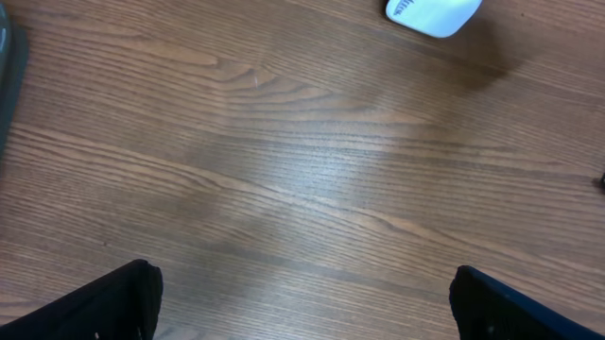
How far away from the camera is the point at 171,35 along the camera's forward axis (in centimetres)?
32.8

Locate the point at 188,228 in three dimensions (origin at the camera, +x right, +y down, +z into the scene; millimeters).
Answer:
(-120, 59, 316)

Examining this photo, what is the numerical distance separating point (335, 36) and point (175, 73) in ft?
0.602

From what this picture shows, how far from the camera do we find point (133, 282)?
3.31 inches

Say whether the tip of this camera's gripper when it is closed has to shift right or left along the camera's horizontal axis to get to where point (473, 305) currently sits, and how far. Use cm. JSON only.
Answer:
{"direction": "right", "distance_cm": 4.7}

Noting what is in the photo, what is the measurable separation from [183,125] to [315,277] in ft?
0.704

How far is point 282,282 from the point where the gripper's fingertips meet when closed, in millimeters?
247

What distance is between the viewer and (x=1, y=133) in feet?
0.967

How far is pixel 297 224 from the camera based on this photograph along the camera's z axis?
333 mm

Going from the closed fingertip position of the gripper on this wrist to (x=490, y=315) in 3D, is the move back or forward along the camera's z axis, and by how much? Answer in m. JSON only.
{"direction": "back", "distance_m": 0.019}

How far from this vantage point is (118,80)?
12.47 inches

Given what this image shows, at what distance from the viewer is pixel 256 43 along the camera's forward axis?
1.120 ft

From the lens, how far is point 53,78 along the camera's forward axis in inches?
12.13

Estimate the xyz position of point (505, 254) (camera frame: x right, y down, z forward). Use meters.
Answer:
(0.243, 0.101, 0.368)

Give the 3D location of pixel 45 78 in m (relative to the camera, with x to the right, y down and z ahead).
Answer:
(-0.262, -0.093, 0.307)

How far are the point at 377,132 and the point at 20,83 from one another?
0.374m

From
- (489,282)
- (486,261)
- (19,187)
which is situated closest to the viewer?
(489,282)

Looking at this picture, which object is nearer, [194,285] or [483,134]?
[194,285]

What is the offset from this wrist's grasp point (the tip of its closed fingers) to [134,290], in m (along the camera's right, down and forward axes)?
(-0.046, 0.000, -0.011)

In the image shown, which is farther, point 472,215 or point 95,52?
point 472,215

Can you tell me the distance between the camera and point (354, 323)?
335 millimetres

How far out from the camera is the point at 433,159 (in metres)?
0.363

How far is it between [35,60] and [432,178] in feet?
1.451

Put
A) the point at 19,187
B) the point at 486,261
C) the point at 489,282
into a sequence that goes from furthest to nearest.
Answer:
the point at 486,261 > the point at 19,187 > the point at 489,282

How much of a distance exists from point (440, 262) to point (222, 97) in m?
0.308

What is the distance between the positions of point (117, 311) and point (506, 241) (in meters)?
0.416
